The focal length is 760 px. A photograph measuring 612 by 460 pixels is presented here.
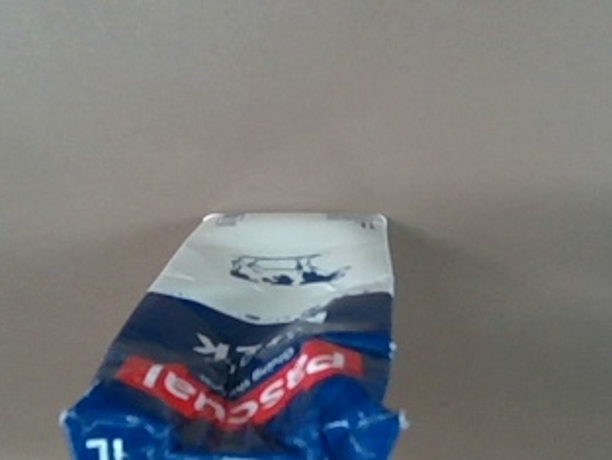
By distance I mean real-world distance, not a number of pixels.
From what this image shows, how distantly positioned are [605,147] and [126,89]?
19.0cm

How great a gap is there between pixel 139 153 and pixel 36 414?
12.8 centimetres

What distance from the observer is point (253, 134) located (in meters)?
0.303

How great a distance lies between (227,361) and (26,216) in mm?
174

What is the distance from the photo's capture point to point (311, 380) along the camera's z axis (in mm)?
146

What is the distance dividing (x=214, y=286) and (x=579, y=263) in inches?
6.38

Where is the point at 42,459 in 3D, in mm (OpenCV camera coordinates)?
(-120, 104, 340)

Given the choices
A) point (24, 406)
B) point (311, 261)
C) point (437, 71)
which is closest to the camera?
point (311, 261)

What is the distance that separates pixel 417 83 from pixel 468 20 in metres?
0.030

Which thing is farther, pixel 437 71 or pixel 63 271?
pixel 63 271

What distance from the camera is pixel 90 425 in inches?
5.13

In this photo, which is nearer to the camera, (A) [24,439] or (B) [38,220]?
(B) [38,220]

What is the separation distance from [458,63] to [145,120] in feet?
0.409

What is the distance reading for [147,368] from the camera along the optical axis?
0.501ft

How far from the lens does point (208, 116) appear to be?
0.993 feet

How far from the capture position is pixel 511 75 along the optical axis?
292 mm

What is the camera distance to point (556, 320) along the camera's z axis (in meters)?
0.311

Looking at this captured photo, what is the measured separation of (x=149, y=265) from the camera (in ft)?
1.041

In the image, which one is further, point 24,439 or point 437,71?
point 24,439

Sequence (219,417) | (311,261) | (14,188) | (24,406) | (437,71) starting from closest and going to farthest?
(219,417) < (311,261) < (437,71) < (14,188) < (24,406)

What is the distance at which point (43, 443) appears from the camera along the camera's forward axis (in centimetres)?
33.8

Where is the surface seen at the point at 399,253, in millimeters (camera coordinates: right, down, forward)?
(38, 10, 309)

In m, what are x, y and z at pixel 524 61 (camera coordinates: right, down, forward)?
(0.084, -0.064, 0.290)
